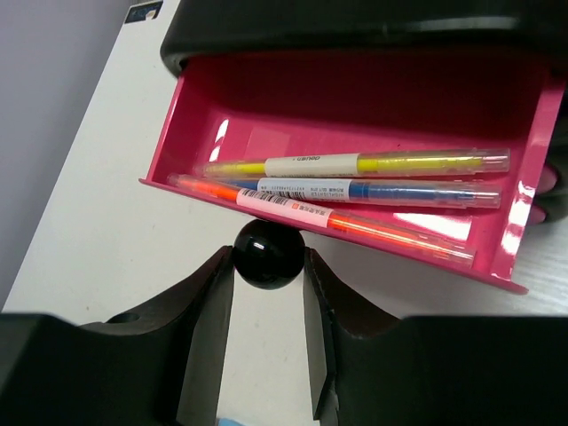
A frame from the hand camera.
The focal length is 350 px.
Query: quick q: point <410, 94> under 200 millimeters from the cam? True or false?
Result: true
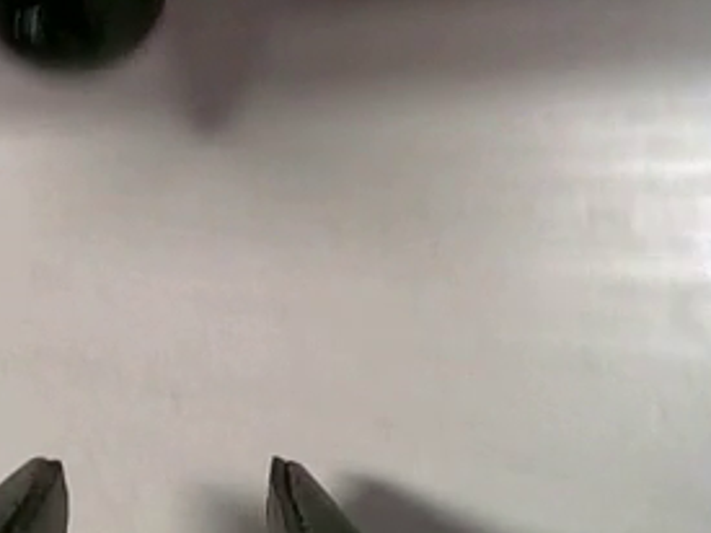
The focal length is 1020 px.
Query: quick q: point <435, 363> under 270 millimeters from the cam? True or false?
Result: true
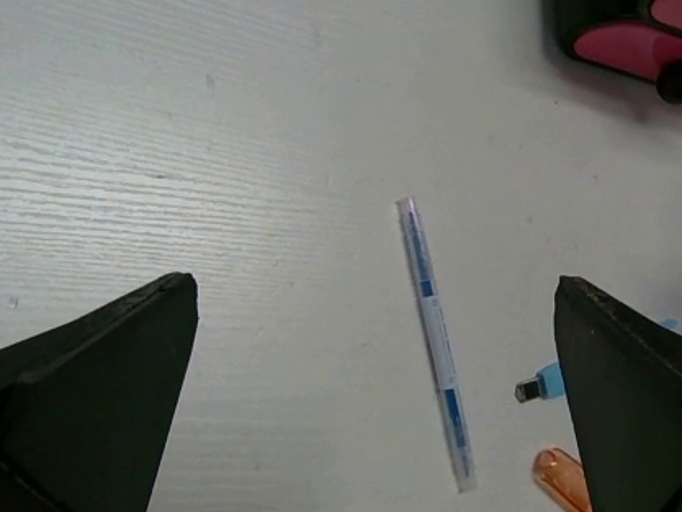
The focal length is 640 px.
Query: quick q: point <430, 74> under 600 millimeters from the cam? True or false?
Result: true
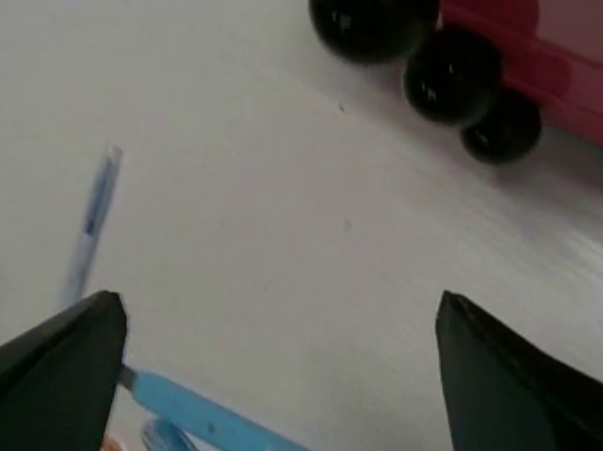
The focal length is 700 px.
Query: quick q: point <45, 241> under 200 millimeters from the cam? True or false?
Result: false
